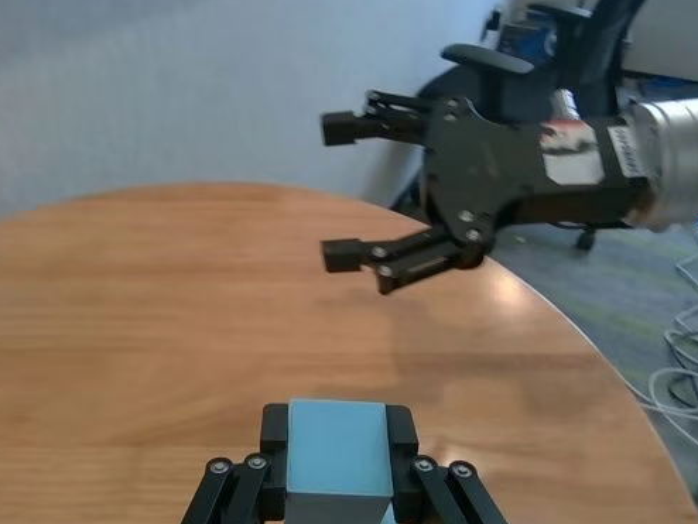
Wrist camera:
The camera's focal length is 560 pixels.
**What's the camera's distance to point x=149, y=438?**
Maybe 12.4in.

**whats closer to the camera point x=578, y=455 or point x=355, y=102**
That would be point x=578, y=455.

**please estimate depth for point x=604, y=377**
That's 15.2in.

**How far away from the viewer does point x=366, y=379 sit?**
Maybe 14.5in.

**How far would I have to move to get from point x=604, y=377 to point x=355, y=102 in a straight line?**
Best guess: 40.1in.

